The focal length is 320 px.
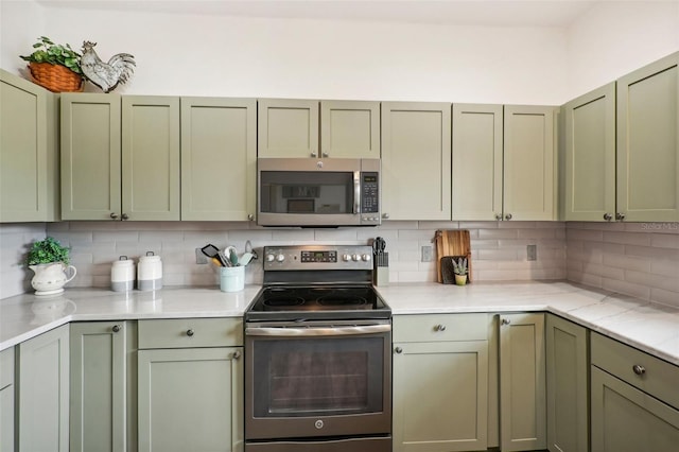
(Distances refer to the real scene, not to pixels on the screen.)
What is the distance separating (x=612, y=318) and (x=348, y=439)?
1458 millimetres

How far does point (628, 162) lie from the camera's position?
1656 mm

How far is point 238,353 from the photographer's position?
1.68 m

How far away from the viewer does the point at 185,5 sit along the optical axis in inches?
85.7

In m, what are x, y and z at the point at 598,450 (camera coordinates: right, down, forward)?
(1.19, 1.03, 1.46)

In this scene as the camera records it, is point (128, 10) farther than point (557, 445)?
Yes

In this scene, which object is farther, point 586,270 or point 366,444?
point 586,270

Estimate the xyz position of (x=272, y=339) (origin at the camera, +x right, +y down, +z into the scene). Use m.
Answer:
(-0.35, 0.59, 1.67)

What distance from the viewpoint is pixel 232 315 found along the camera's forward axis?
1689 mm

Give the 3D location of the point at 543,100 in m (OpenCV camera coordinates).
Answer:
(1.56, -0.96, 2.43)

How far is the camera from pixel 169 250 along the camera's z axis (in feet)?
7.53

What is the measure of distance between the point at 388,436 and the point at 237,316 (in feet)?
3.45

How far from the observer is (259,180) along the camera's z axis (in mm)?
1974

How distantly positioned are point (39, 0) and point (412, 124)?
262cm

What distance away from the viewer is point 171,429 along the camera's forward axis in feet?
5.44

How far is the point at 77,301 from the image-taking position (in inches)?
73.2

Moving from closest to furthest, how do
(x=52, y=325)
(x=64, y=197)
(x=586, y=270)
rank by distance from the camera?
(x=52, y=325)
(x=64, y=197)
(x=586, y=270)

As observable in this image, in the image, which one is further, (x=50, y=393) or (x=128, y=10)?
(x=128, y=10)

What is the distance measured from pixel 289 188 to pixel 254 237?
21.9 inches

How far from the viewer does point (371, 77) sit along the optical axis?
7.72 ft

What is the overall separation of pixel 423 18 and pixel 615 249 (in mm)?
2051

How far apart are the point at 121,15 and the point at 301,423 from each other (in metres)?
2.91

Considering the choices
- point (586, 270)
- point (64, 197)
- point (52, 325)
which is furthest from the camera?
point (586, 270)
